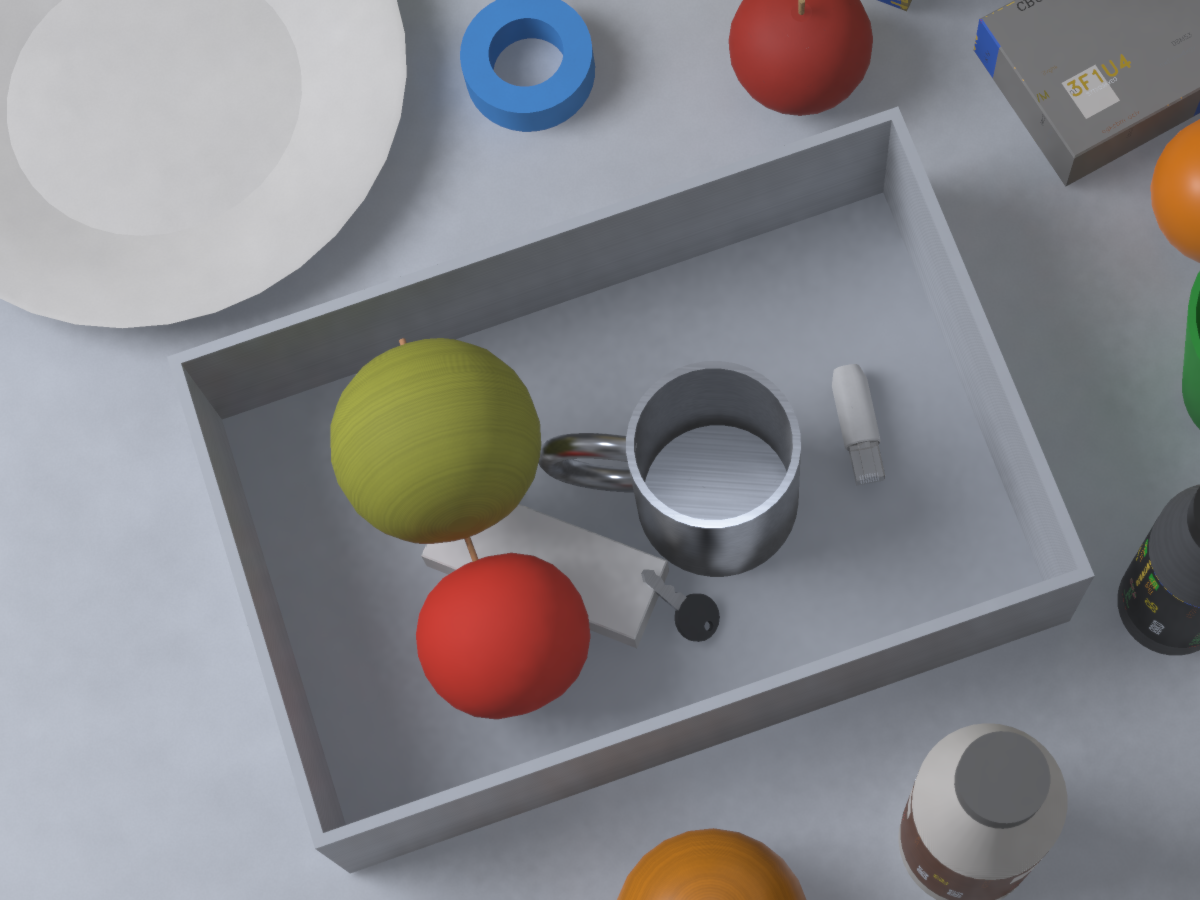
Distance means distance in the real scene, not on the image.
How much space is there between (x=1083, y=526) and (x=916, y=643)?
4.51 inches

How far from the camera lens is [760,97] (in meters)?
0.981

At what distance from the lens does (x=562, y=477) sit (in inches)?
36.68

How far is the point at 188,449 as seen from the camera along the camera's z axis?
98.2cm

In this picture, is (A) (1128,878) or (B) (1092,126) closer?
(A) (1128,878)

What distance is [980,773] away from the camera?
2.524ft

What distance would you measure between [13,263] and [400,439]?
0.235 m

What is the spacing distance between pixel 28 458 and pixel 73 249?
91 millimetres

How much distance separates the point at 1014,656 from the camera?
93.4 centimetres

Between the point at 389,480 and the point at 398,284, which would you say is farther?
the point at 398,284

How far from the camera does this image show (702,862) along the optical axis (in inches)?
33.73

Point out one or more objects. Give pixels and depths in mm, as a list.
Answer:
- plug (858, 423): 950 mm

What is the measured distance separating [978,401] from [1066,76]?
0.143m

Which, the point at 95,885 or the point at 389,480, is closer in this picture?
the point at 389,480

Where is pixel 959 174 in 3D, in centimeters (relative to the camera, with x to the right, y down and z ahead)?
(15.1, -11.6, 99.4)

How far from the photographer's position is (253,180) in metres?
1.011

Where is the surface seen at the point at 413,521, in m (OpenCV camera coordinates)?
(-0.069, 0.026, 0.870)

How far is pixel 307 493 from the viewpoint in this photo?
970mm
